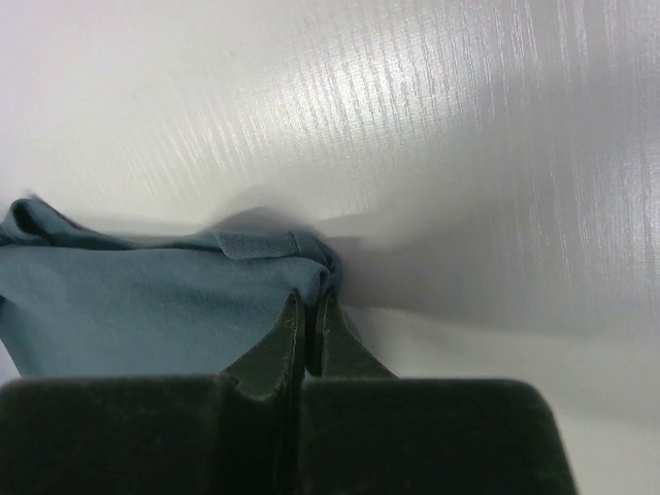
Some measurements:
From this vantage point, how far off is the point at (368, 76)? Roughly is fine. 11 cm.
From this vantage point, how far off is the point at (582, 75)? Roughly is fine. 9 cm.
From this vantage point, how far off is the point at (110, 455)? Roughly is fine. 3 cm.
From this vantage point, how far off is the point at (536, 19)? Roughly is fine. 9 cm.
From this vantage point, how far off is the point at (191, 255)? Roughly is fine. 17 cm.
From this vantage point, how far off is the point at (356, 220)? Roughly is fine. 13 cm.
